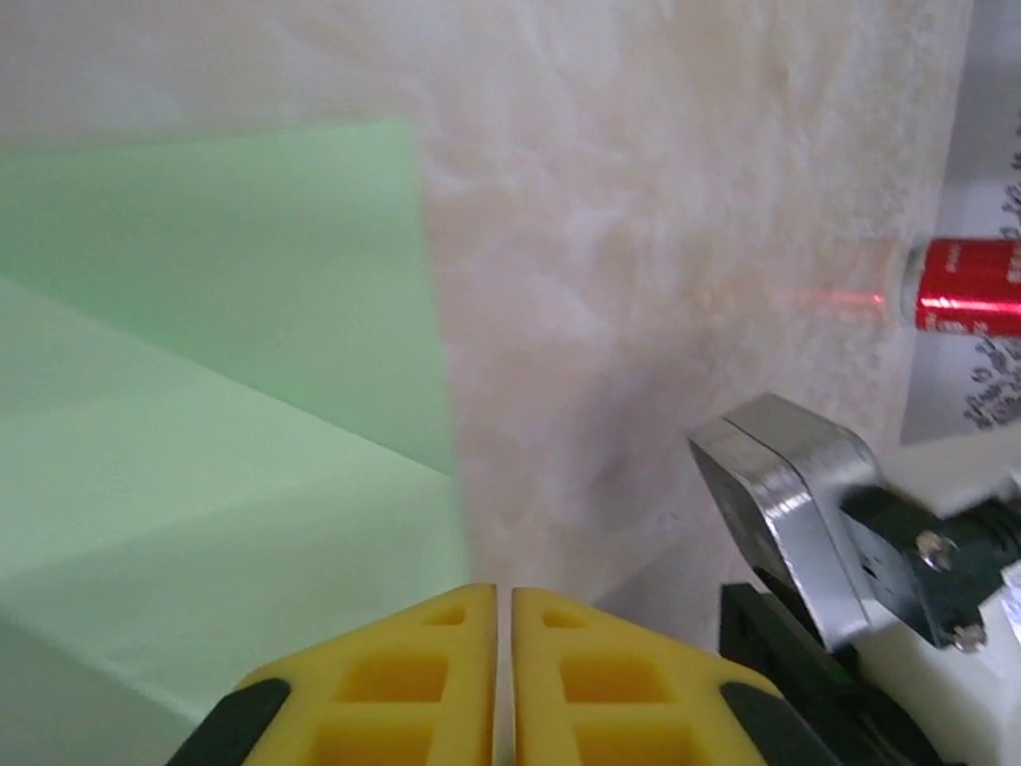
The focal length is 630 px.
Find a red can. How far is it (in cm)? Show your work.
Position in the image: (962, 283)
Opposite edges: (960, 333), (963, 240)
Span in pixels = sqrt((963 - 960)^2 + (333 - 240)^2) = 93 px
True span: about 6.2 cm
Distance from the camera = focal length * true span / span in pixels = 630 * 6.2 / 93 = 42.0 cm
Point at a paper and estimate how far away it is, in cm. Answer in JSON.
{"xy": [264, 256], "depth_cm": 8.6}
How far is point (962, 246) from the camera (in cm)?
41.6
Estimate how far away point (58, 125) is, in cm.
6.6
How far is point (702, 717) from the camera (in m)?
0.06
